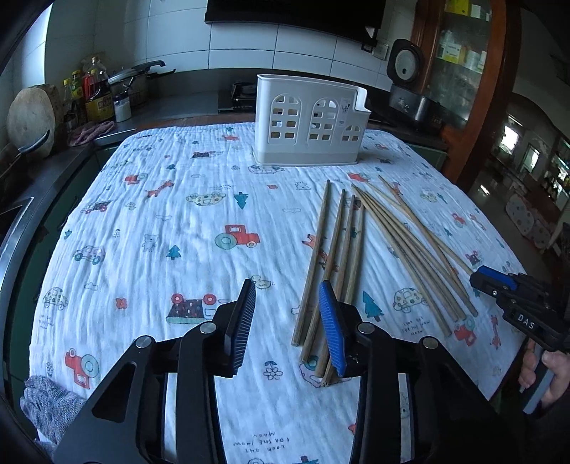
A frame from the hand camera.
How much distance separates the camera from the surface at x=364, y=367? 63 millimeters
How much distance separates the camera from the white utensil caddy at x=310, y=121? 306 millimeters
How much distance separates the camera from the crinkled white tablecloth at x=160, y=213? 237 millimeters
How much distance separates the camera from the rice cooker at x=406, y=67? 867 millimeters
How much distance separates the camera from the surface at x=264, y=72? 900 millimeters
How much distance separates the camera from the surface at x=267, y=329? 162 millimeters
